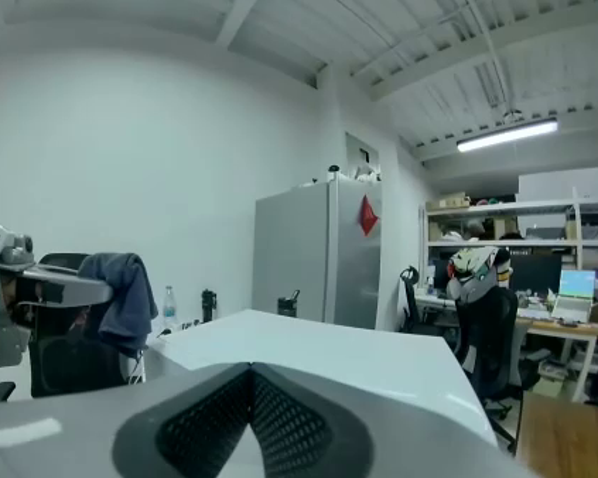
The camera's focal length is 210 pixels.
1. The spot at [143, 137] or the cloth at [120, 296], which one's closer? Use a full sentence.
Comparing how far the cloth at [120, 296] and the spot at [143, 137] are from the camera, the nearer is the cloth at [120, 296].
2. The spot at [126, 210] and the spot at [386, 210]: how much farther off is the second one? (in cm) Use a full sentence.
From the viewpoint, the spot at [386, 210] is farther than the spot at [126, 210] by approximately 109.6 cm.
3. Looking at this photo, is the spot at [258, 236] or the spot at [296, 238] farther from where the picture was taken? Use a full sentence.
Comparing the spot at [258, 236] with the spot at [296, 238], the object at greater depth is the spot at [258, 236].
4. In terms of distance to the camera, which is greater: the spot at [143, 280] or the spot at [161, 173]? Use a full sentence.
Out of the spot at [143, 280] and the spot at [161, 173], the one further from the camera is the spot at [161, 173].
